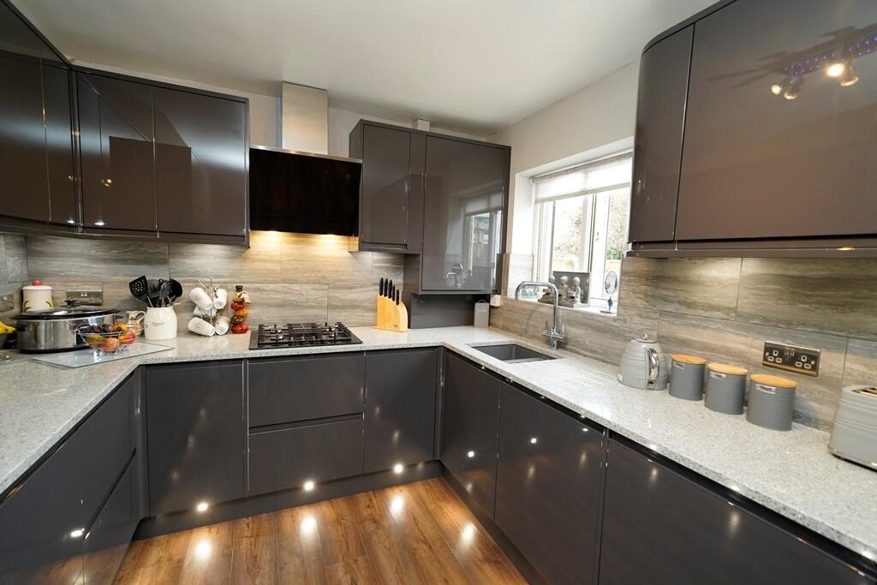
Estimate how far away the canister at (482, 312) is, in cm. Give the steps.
Edge pixels: (482, 300), (481, 328)
True span ≈ 20.7 cm
Apparent span = sqrt((482 - 481)^2 + (328 - 300)^2) = 28 px
Focal length ≈ 370 px
Distance from the camera = focal length * true span / apparent span = 370 * 20.7 / 28 = 273.5 cm
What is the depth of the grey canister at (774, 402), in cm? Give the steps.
Edge pixels: (771, 374), (771, 430)
True span ≈ 17.8 cm
Apparent span = 430 - 374 = 56 px
Distance from the camera = focal length * true span / apparent span = 370 * 17.8 / 56 = 117.6 cm
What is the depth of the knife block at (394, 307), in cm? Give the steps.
Edge pixels: (391, 280), (390, 330)
True span ≈ 35.3 cm
Apparent span = sqrt((391 - 390)^2 + (330 - 280)^2) = 50 px
Distance from the camera = focal length * true span / apparent span = 370 * 35.3 / 50 = 261.2 cm
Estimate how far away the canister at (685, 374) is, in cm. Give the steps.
Edge pixels: (687, 355), (687, 400)
True span ≈ 17.5 cm
Apparent span = 400 - 355 = 45 px
Distance from the camera = focal length * true span / apparent span = 370 * 17.5 / 45 = 143.9 cm
